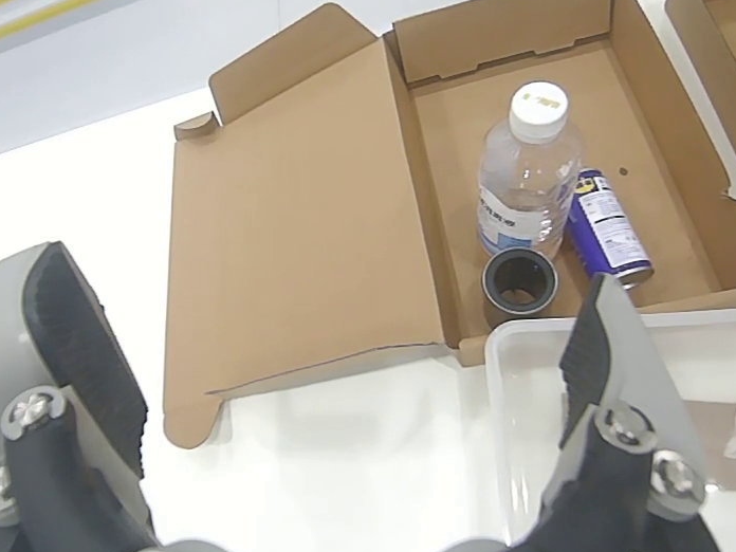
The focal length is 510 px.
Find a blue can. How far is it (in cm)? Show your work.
Pixel: (605, 240)
Endpoints: (574, 245), (627, 219)
Apparent span = sqrt((627 - 574)**2 + (245 - 219)**2) = 59 px
Actual span ~ 4.2 cm
Depth = focal length * actual span / apparent span = 510 * 4.2 / 59 = 36.3 cm
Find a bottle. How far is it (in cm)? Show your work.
Pixel: (530, 163)
Endpoints: (482, 159), (575, 178)
Apparent span = sqrt((575 - 482)**2 + (178 - 159)**2) = 95 px
Actual span ~ 5.6 cm
Depth = focal length * actual span / apparent span = 510 * 5.6 / 95 = 30.1 cm
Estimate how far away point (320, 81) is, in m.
0.508
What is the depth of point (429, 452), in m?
0.389
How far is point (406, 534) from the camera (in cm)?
37.1
